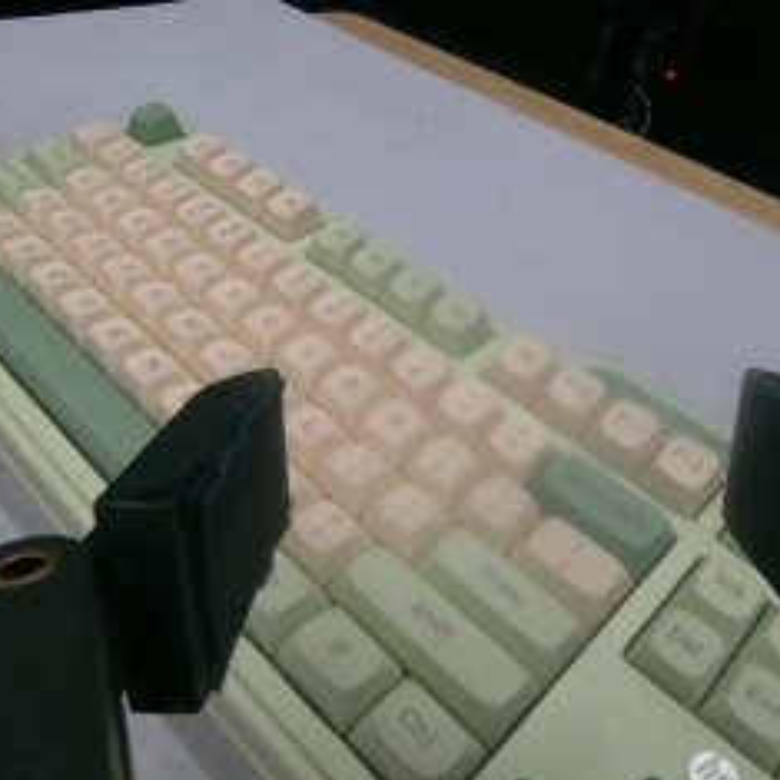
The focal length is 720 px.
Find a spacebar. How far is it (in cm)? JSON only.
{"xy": [91, 409], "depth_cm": 19.2}
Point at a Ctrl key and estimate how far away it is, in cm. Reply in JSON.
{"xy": [413, 745], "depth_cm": 14.0}
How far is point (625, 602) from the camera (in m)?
0.17
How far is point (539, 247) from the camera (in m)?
0.35
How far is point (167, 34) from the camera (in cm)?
49.1
